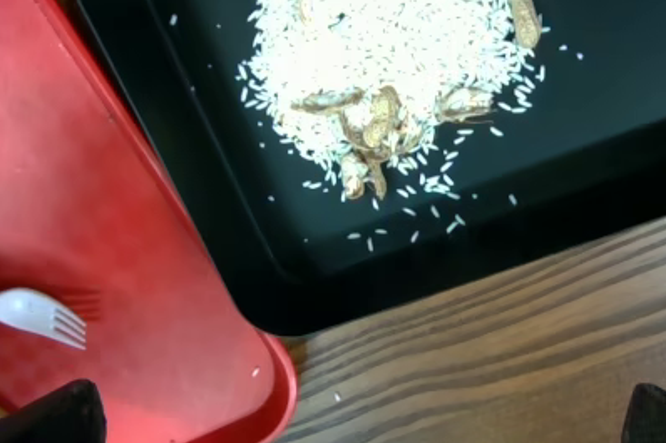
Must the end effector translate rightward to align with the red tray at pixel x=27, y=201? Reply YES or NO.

NO.

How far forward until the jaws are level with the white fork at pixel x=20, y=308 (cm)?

16.7 cm.

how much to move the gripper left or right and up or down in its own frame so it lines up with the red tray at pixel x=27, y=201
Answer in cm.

Left: 17.3 cm; down: 4.0 cm.

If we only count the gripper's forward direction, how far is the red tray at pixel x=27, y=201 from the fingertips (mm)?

179 mm.

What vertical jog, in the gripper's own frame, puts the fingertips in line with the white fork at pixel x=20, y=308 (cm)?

Down: 9.7 cm.

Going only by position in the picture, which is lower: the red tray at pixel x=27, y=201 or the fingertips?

The fingertips.

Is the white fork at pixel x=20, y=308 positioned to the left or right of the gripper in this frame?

Left.

